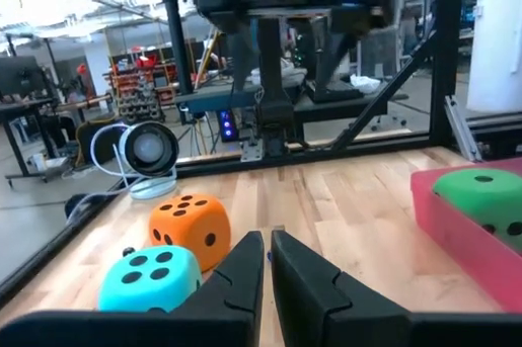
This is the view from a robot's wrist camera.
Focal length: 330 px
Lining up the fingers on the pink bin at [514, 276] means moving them 214 mm right and 104 mm down.
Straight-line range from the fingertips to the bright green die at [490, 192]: 327 mm.
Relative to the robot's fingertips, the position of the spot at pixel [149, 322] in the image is lower.
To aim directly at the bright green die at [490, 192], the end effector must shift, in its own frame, down.
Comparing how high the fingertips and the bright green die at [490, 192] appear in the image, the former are lower.
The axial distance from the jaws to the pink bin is 126 mm.
